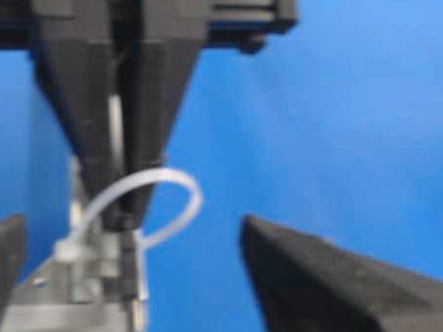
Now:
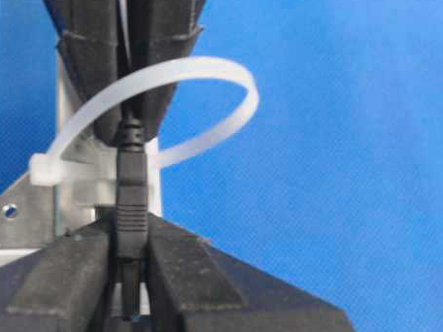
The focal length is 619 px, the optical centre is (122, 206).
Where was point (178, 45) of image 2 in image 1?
[151, 166]
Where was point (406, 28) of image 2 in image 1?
[312, 169]
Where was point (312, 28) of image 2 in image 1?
[246, 170]
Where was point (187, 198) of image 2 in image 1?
[162, 282]
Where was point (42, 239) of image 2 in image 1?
[62, 301]
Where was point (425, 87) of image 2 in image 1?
[328, 208]
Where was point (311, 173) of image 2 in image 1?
hidden
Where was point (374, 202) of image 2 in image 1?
hidden
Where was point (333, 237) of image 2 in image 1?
hidden
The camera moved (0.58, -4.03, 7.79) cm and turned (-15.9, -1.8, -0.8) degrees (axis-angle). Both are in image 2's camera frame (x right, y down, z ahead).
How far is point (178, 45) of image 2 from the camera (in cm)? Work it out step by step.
Same point in image 1: (151, 166)
Lens distortion: small
Corrected for the turn = (151, 166) rotated by (15.9, 1.8, 0.8) degrees = (175, -14)
Disparity in y = -14 - 45 = -59 px
Pixels from centre = -14 - 206 = -220 px
Depth = (focal length * move down - pixels from centre * move ahead) / disparity = (619 * (-4.03) - (-220) * 7.79) / (-59) = (-2494.57 - (-1713.8)) / (-59) = -780.77 / (-59) = 13.2 cm
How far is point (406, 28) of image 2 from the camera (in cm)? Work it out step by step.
Same point in image 1: (312, 169)
Lens distortion: small
Corrected for the turn = (312, 169) rotated by (15.9, 1.8, 0.8) degrees = (347, -9)
Disparity in x = 347 - 406 = -59 px
Pixels from centre = 347 - 122 = 225 px
Depth = (focal length * move right - pixels from centre * move ahead) / disparity = (619 * 0.58 - 225 * 7.79) / (-59) = (359.02 - 1752.75) / (-59) = -1393.73 / (-59) = 23.6 cm
